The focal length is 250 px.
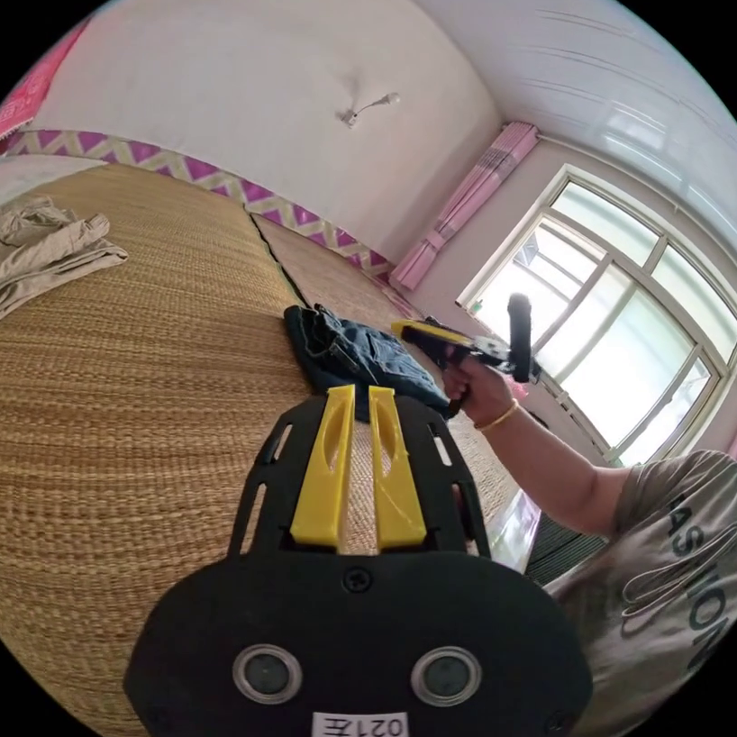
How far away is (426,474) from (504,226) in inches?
87.82

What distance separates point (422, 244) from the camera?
198.2 centimetres

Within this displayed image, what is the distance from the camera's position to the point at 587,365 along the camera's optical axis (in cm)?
138.7

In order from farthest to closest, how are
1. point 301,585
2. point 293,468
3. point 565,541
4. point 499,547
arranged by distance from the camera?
1. point 565,541
2. point 499,547
3. point 293,468
4. point 301,585

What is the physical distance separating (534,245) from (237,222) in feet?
6.992

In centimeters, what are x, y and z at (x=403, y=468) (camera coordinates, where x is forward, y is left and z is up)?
(7.9, -1.2, -3.3)

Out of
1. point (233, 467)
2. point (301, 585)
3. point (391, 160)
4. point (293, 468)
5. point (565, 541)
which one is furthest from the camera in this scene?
point (391, 160)

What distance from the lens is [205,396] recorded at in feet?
0.777

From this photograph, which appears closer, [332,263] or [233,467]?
[233,467]

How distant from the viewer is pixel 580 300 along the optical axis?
4.576 feet

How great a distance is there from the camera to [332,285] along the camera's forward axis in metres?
1.010

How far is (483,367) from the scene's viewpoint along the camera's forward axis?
0.336 m

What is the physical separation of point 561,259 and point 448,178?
117.2 centimetres

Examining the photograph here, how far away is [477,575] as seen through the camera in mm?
42

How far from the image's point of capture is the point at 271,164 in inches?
49.21

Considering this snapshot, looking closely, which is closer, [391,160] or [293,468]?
[293,468]

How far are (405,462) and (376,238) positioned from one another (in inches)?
88.79

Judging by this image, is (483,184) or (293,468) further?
(483,184)

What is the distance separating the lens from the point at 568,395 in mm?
1433

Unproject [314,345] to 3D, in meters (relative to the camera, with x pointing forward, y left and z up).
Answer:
(0.403, 0.086, 0.037)

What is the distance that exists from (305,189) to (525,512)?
6.733 feet

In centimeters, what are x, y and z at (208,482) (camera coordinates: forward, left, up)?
(17.6, 13.6, -9.4)

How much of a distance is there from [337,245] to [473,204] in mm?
1174
